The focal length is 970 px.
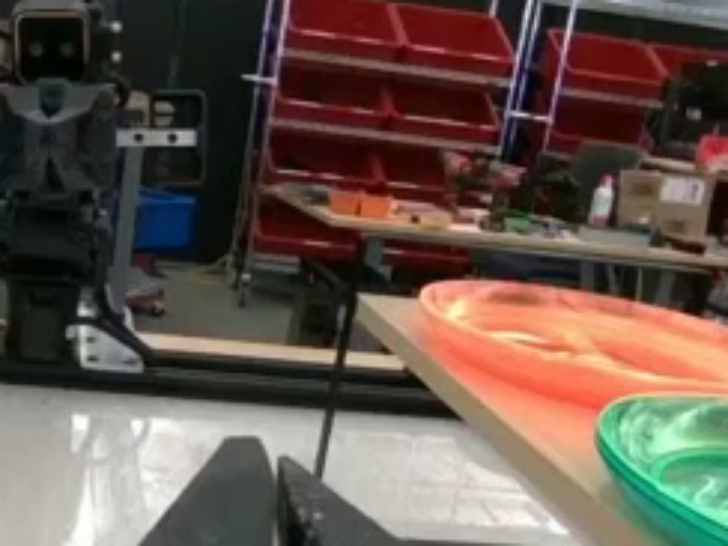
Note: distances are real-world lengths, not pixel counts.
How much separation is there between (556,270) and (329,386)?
280.2cm

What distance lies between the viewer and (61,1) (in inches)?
22.26

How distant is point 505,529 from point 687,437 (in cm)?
30.8

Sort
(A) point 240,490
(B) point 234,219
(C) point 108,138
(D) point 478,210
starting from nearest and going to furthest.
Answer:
(A) point 240,490, (C) point 108,138, (D) point 478,210, (B) point 234,219

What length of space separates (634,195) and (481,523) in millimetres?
3127

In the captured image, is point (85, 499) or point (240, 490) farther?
point (85, 499)

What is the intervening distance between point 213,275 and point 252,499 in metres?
4.257

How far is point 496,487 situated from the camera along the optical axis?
68.3 centimetres

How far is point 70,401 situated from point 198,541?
63.0cm

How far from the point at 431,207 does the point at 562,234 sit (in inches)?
16.82

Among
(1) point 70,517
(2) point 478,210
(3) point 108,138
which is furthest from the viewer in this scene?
(2) point 478,210

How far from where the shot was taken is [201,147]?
60.9 cm

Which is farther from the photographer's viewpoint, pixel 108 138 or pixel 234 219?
pixel 234 219

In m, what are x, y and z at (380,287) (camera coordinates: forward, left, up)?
(3.017, -0.036, -0.047)

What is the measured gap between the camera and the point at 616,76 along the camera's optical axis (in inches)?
178.78

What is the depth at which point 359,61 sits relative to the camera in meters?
4.187

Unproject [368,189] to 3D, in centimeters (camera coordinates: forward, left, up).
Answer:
(401.1, 0.1, 33.5)

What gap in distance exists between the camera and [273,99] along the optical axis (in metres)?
4.089

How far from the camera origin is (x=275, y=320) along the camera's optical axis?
379.1 centimetres

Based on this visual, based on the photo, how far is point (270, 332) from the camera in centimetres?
363.8

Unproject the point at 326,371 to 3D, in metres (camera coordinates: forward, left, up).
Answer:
(0.831, 0.035, -0.084)

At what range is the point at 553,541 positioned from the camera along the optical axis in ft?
2.027

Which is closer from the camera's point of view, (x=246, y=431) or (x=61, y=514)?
(x=61, y=514)
